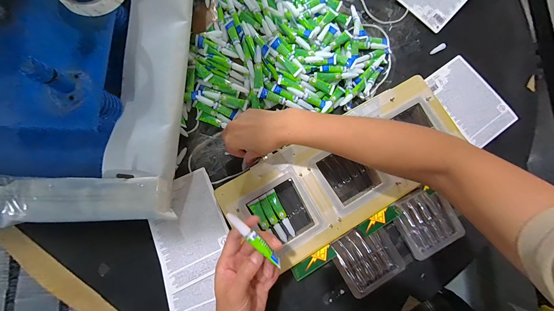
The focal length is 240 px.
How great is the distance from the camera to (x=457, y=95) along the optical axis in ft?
1.553

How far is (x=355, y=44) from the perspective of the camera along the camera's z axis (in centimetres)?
46.9

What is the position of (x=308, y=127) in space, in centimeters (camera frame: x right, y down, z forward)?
(4.1, -3.7, 31.6)

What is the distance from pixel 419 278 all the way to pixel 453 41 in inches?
18.57

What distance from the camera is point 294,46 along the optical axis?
449 millimetres

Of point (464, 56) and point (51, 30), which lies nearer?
point (51, 30)

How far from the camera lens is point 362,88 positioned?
1.506 ft

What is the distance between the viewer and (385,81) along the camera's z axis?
468mm

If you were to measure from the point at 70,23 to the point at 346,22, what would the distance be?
1.445 feet

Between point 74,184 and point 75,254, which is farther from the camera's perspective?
point 75,254

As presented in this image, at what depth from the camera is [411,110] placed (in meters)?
0.440

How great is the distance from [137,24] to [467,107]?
606mm

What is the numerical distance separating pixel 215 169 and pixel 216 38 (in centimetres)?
24.3

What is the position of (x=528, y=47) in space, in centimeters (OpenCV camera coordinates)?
(58.1, -25.0, 55.3)

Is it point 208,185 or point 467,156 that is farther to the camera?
point 208,185

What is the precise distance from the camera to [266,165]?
0.399m

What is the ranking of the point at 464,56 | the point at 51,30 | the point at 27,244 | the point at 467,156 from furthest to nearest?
the point at 464,56
the point at 27,244
the point at 51,30
the point at 467,156

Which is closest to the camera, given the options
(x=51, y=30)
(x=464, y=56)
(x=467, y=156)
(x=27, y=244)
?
(x=467, y=156)

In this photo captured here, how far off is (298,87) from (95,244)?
454 millimetres

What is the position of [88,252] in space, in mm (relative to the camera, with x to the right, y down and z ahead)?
(-323, 166, 410)

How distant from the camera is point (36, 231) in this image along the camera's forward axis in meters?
0.403

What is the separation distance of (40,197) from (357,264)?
1.598 ft

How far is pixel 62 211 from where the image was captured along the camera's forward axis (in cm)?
33.6
